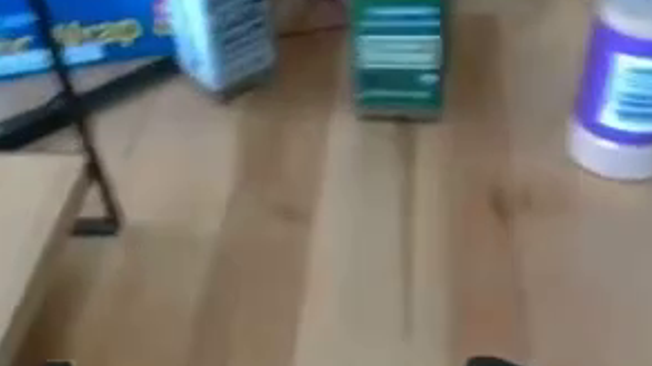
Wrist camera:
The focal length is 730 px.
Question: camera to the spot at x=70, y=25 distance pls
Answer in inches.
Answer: Roughly 17.2 in from the viewpoint.

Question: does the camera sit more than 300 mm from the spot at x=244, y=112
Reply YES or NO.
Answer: YES.

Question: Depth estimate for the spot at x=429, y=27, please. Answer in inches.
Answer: The spot at x=429, y=27 sits about 13.6 in away.

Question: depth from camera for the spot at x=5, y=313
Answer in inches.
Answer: Close to 9.7 in.

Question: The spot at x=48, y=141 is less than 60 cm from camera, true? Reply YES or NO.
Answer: YES.

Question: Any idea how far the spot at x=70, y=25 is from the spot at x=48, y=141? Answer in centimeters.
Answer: About 8.1 cm.

